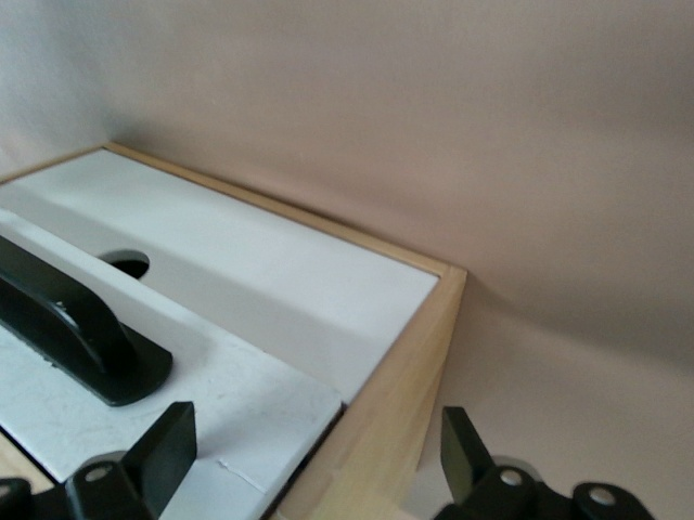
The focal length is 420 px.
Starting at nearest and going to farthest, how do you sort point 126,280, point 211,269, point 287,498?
1. point 287,498
2. point 126,280
3. point 211,269

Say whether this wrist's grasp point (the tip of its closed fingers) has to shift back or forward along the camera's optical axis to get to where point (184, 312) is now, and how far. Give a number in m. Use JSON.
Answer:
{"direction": "forward", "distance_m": 0.030}

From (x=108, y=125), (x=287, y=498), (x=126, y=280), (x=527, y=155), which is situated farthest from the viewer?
(x=108, y=125)

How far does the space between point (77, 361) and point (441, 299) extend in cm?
16.4

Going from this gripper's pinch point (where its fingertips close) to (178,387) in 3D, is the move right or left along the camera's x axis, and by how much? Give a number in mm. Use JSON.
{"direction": "left", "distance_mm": 56}

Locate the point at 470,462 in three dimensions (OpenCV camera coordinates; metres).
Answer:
(0.033, 0.055, 0.114)

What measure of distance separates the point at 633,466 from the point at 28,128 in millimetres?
601

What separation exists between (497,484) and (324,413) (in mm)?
73

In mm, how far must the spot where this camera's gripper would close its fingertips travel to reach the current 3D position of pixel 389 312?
64

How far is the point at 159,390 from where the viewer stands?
162mm

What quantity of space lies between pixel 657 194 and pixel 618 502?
126mm

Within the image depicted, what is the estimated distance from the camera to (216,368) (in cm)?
17.2

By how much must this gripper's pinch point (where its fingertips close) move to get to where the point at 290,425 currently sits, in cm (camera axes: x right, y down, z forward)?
(-1.1, 0.0, -1.0)

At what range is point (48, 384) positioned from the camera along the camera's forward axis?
16.1 centimetres

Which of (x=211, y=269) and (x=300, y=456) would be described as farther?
(x=211, y=269)

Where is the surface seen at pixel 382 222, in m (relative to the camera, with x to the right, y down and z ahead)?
(0.019, -0.023, 0.249)

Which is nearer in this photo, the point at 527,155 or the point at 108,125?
the point at 527,155

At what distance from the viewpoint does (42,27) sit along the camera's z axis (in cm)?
32.7

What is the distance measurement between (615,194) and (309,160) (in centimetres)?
16.0

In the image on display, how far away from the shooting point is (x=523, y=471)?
0.106m

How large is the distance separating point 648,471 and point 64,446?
29.9 cm

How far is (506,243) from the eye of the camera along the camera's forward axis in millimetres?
213

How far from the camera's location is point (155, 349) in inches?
6.76

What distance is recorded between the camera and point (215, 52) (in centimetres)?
24.6

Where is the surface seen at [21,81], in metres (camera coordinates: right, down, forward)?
(-0.309, -0.170, 0.392)

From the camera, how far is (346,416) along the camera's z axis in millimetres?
162

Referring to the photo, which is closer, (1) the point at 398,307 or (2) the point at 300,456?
(2) the point at 300,456
